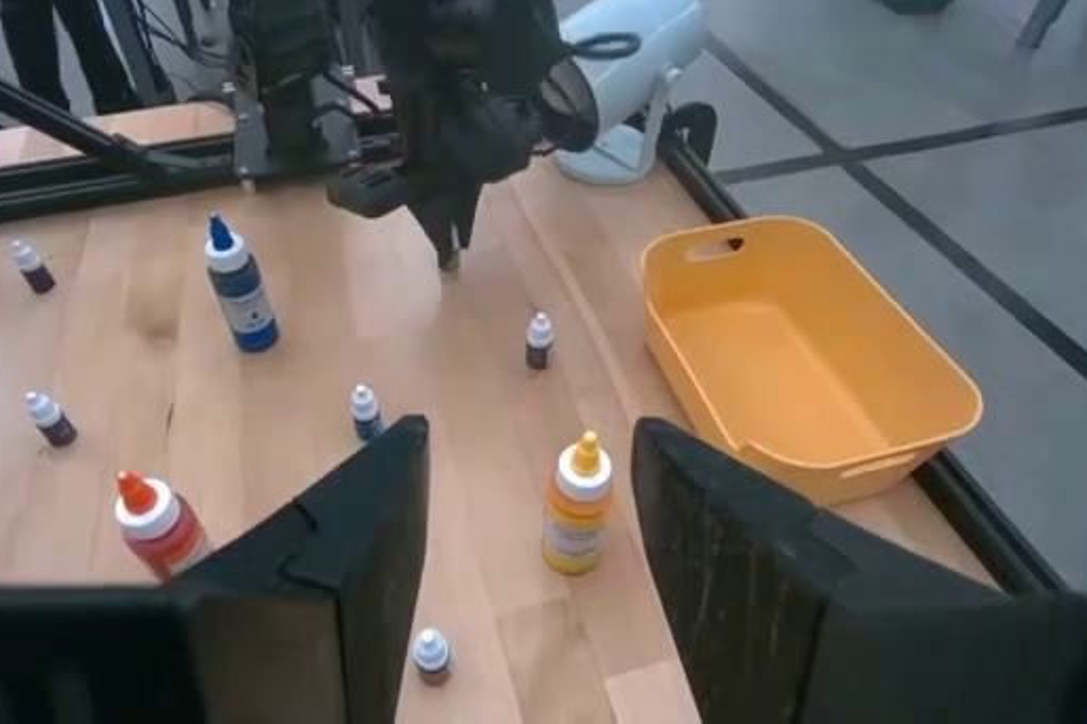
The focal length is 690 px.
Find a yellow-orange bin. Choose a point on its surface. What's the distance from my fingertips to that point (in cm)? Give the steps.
Where the fingertips would meet: at (540, 455), depth ~ 10.9 cm
Yellow-orange bin: at (819, 387), depth ~ 48.9 cm
Forward = object depth - fingertip depth = 48.9 - 10.9 = 38.0 cm
Right of the fingertips ~ 23.8 cm
Down from the fingertips ~ 1.7 cm
Distance = sqrt(forward**2 + right**2 + down**2) = sqrt(38.0**2 + 23.8**2 + 1.7**2) = 44.9 cm
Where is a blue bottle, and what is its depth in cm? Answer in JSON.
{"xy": [233, 269], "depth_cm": 48.1}
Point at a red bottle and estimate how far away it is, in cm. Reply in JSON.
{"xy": [163, 530], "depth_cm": 34.2}
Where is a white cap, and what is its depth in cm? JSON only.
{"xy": [429, 642], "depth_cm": 35.1}
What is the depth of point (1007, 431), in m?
1.443
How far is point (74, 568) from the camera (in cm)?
41.6
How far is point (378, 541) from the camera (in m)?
0.074
